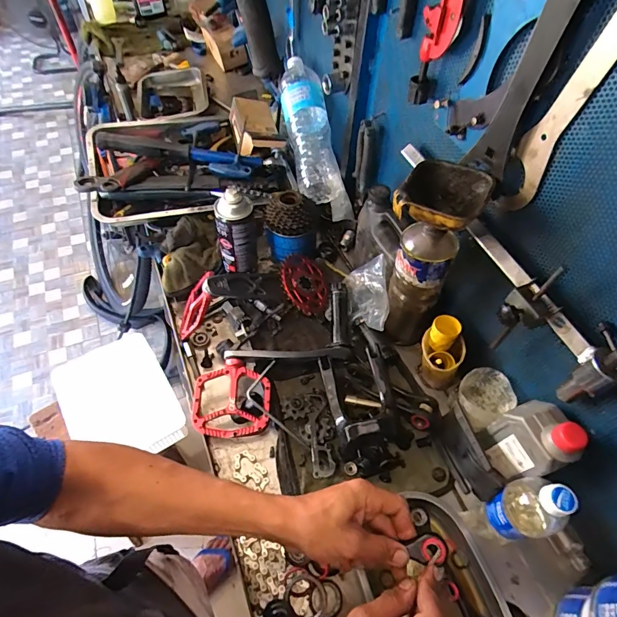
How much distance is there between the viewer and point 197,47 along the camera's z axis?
142.6 cm

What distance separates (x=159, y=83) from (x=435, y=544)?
1.34m

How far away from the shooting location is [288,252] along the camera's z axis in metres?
0.76

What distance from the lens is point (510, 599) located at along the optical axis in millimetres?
493

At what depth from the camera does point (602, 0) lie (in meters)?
0.34

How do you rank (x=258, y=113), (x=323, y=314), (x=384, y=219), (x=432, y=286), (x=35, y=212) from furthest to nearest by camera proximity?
(x=35, y=212) → (x=258, y=113) → (x=323, y=314) → (x=384, y=219) → (x=432, y=286)

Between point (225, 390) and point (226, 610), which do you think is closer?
point (225, 390)

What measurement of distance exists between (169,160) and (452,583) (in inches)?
33.60

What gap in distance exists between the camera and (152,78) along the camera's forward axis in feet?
3.88

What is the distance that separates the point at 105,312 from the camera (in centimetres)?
176.5

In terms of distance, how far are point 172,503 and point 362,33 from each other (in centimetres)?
73.8

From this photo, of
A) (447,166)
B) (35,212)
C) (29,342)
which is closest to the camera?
(447,166)

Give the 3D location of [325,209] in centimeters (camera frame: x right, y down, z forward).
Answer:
(3.7, -21.1, 85.8)

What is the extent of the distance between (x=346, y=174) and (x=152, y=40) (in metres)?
1.02

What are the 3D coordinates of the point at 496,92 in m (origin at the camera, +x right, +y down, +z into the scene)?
(0.202, -0.231, 0.431)

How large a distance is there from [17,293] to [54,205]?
58.6 cm

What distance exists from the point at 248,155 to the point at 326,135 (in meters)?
0.18

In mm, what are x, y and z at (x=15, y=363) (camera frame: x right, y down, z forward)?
(-1198, 225, 1625)

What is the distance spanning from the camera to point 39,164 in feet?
7.80

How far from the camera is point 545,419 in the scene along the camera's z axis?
1.506 feet

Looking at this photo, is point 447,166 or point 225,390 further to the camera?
point 225,390

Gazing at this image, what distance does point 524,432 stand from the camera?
470 millimetres

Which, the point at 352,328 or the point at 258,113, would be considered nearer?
the point at 352,328
